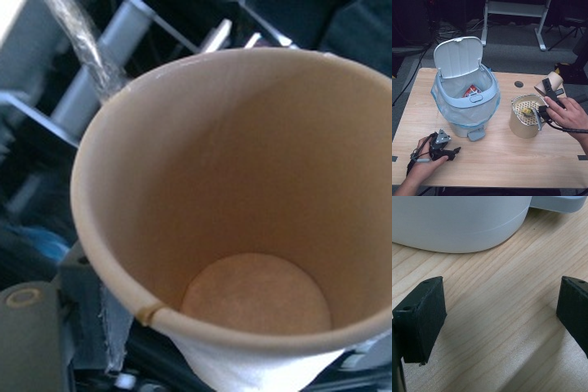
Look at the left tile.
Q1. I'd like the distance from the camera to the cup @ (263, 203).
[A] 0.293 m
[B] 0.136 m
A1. B

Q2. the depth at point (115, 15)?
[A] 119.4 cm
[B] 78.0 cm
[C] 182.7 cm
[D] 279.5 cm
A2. C

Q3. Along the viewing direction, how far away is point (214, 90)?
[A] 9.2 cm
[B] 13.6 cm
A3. A

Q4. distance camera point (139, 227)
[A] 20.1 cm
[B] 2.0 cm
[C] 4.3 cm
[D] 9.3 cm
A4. D

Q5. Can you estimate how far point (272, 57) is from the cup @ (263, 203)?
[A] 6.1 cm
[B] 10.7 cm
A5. A

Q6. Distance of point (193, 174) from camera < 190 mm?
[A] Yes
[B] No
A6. A

